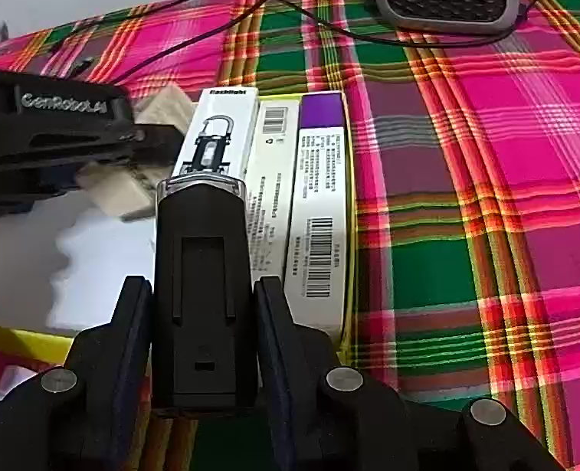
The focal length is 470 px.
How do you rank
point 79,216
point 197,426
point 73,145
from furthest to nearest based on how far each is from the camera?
point 79,216
point 197,426
point 73,145

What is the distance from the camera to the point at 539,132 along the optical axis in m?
0.25

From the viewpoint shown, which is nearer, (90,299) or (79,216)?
(90,299)

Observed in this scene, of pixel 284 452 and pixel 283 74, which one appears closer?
pixel 284 452

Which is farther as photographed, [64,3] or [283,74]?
[64,3]

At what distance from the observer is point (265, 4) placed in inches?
16.43

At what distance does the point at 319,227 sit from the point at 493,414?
11.6 cm

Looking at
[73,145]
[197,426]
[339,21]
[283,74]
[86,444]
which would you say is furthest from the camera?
[339,21]

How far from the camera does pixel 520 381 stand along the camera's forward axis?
0.545ft

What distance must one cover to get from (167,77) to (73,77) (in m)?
0.11

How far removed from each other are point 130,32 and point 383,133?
306 millimetres

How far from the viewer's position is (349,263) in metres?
0.17

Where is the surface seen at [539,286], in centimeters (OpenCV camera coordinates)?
(11.2, 2.6, 19.0)

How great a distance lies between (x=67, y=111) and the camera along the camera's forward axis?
0.13 meters

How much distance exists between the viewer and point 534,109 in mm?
263

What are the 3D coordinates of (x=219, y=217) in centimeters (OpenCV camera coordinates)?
(-1.9, -0.5, 12.4)

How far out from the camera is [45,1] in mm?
613

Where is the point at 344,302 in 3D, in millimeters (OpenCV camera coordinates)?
(19, 23, 160)

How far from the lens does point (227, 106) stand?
9.10 inches

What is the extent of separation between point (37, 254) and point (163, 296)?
169 mm

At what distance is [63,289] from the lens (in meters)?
0.22

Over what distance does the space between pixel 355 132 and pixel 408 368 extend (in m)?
0.15

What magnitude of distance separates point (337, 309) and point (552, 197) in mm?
140
